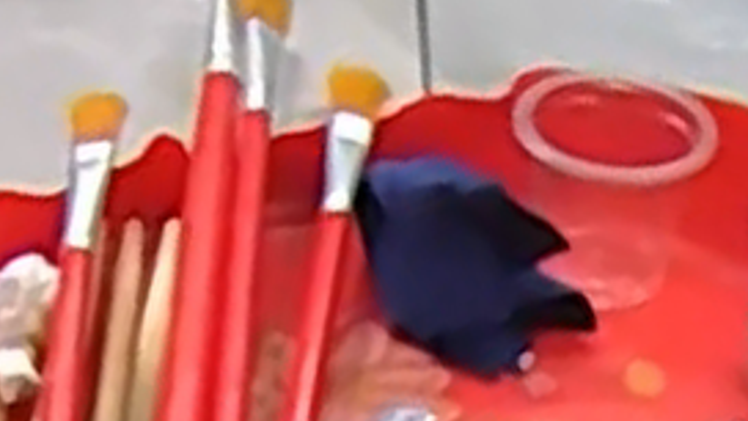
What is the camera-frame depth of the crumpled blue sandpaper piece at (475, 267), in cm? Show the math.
Opposite edges: (374, 304), (591, 304)
True span across the view ≈ 4.1 cm
Apparent span = 591 - 374 = 217 px
Focal length ≈ 1970 px
Depth = focal length · true span / apparent span = 1970 · 4.1 / 217 = 37.2 cm
